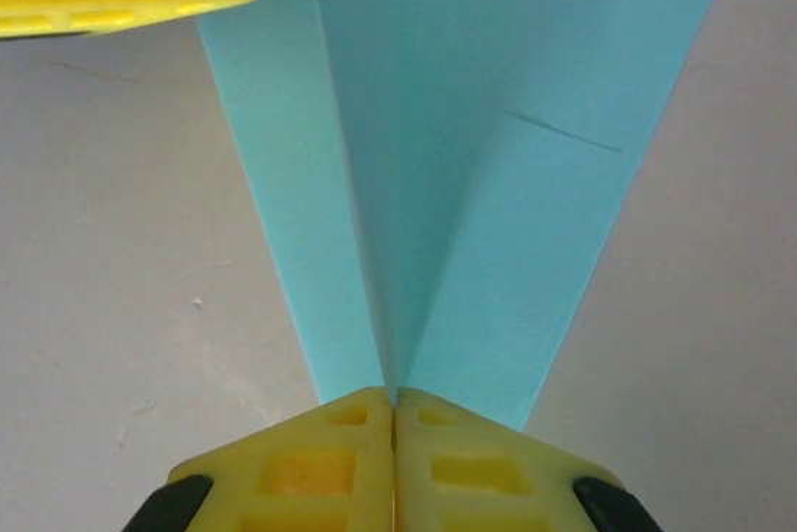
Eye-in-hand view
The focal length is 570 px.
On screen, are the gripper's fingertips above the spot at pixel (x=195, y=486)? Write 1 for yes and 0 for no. 1
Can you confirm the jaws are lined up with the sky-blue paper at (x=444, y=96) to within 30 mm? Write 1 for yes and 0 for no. 0
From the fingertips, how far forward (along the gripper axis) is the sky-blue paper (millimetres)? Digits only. 40
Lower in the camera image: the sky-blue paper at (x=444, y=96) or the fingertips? the fingertips
